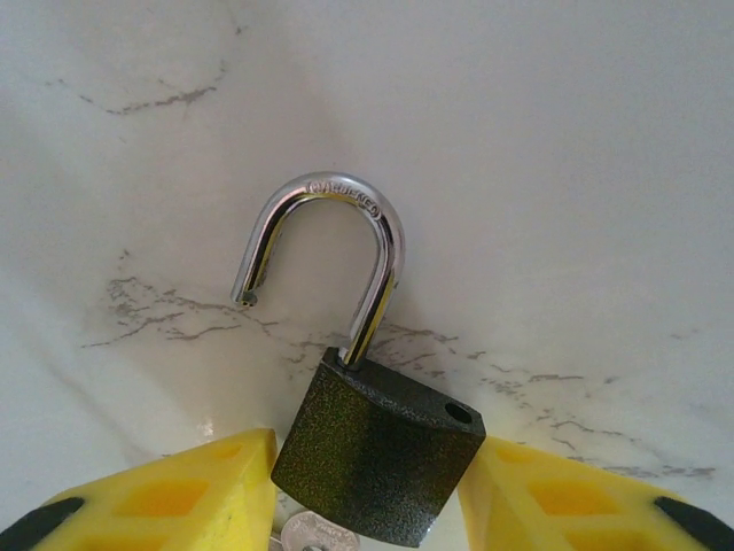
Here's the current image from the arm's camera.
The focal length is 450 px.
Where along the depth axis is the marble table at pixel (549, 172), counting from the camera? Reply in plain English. It's about 7.6 cm away.
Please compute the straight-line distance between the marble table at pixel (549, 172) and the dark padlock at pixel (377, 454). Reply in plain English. Around 5.7 cm, point to point.
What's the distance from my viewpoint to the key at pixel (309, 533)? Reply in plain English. Roughly 9.9 cm.
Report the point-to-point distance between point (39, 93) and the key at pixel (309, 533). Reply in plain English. It comes to 10.0 cm.
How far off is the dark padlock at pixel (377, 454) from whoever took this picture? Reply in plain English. Close to 8.0 cm.
